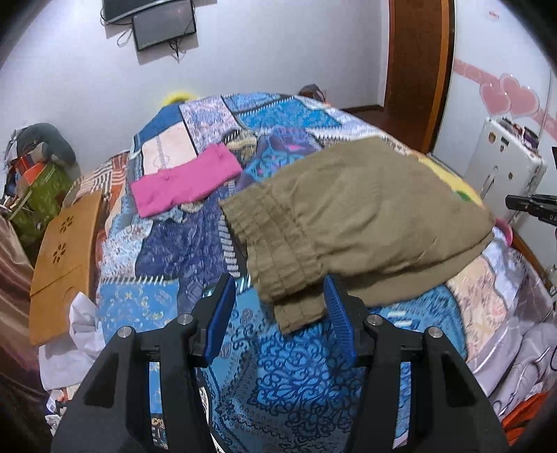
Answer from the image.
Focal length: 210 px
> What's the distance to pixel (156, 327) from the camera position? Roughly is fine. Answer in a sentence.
The distance between the lens and pixel (156, 327) is 222 millimetres.
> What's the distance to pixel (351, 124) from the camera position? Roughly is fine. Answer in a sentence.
The distance between the lens and pixel (351, 124) is 525 millimetres.
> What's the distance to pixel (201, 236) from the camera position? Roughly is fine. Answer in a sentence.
The distance between the lens and pixel (201, 236) is 320 millimetres.
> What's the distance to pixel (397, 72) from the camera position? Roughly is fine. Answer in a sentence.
The distance between the lens and pixel (397, 72) is 1566 millimetres.
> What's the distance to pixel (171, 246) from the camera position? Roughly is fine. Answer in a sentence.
The distance between the lens and pixel (171, 246) is 322 millimetres.
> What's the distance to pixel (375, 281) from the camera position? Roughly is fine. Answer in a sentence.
The distance between the lens and pixel (375, 281) is 159 millimetres.
